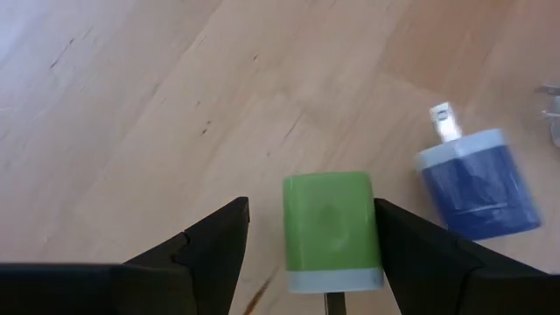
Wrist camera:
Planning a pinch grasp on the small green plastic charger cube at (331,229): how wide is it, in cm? 3.0
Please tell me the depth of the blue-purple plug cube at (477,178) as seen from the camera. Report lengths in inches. 3.8
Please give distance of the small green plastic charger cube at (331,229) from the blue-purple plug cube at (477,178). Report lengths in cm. 5.4
